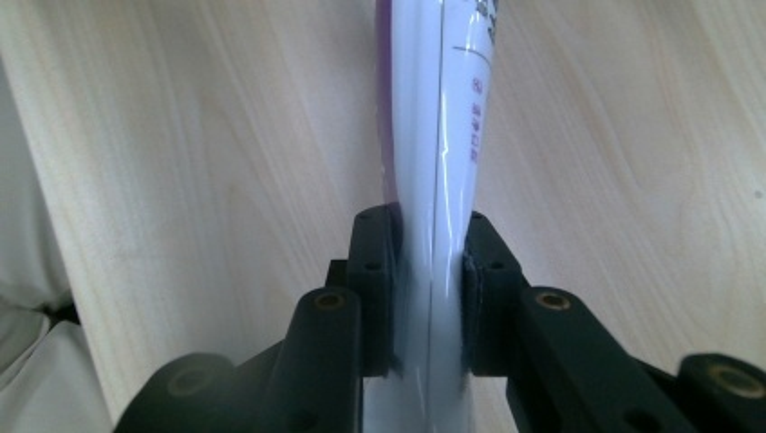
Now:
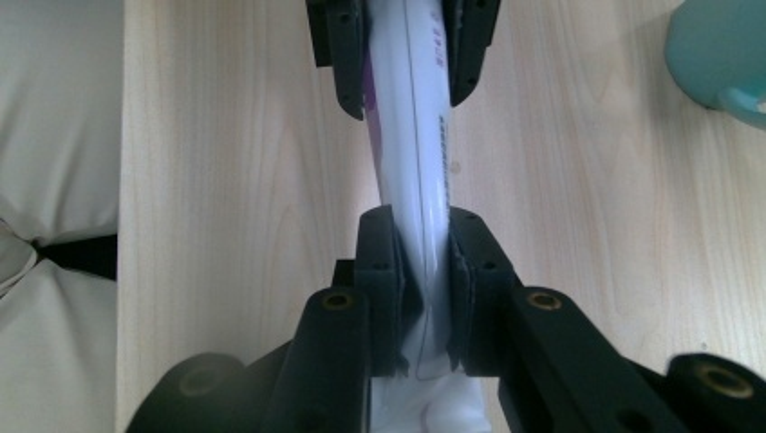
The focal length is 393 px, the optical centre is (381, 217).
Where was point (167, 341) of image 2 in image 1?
[152, 365]
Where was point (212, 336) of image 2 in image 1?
[196, 346]
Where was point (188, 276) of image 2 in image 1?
[152, 293]
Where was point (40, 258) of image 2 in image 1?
[55, 322]
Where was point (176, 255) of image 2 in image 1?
[132, 274]
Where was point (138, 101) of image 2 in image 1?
[42, 129]
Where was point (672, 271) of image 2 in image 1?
[697, 119]
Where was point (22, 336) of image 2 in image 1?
[53, 400]
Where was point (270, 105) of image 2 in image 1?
[179, 86]
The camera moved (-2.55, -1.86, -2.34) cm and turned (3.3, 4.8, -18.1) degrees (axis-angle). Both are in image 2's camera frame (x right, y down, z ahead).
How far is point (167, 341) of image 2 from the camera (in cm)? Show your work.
Same point in image 1: (152, 365)
Lens distortion: small
Without the rotation = (152, 365) rotated by (-3.3, -4.8, 18.1) degrees = (59, 310)
Parallax in x = 59 - 167 = -108 px
Pixels from centre = 59 - 381 = -322 px
Depth = (focal length * move right - pixels from centre * move ahead) / parallax = (393 * (-2.55) - (-322) * (-2.34)) / (-108) = (-1002.15 - 753.48) / (-108) = -1755.63 / (-108) = 16.3 cm
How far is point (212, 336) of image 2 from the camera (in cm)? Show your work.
Same point in image 1: (196, 346)
Lens distortion: small
Without the rotation = (196, 346) rotated by (-3.3, -4.8, 18.1) degrees = (114, 304)
Parallax in x = 114 - 212 = -98 px
Pixels from centre = 114 - 381 = -267 px
Depth = (focal length * move right - pixels from centre * move ahead) / parallax = (393 * (-2.55) - (-267) * (-2.34)) / (-98) = (-1002.15 - 624.78) / (-98) = -1626.93 / (-98) = 16.6 cm
